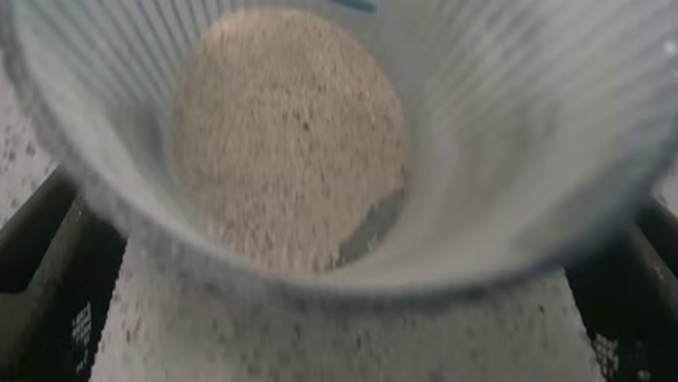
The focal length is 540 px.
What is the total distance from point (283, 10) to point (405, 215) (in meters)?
0.08

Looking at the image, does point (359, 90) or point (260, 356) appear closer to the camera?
point (260, 356)

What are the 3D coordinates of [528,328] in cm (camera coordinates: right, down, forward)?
(5.5, 4.0, 16.4)

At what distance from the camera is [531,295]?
0.547 ft

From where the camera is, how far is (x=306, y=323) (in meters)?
0.15

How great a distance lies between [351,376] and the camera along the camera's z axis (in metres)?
0.15

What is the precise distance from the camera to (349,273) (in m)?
0.15

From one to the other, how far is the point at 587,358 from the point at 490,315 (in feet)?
0.10

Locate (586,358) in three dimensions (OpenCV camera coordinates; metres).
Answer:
(0.071, 0.048, 0.165)

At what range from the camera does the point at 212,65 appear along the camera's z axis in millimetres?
167

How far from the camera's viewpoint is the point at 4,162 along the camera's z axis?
152 millimetres

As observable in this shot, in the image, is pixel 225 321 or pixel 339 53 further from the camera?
pixel 339 53

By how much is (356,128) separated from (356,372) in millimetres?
72

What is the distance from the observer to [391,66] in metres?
0.17

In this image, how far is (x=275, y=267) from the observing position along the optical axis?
157 mm

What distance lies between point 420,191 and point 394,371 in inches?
2.04

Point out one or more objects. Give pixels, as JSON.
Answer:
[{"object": "cup", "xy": [515, 52]}]
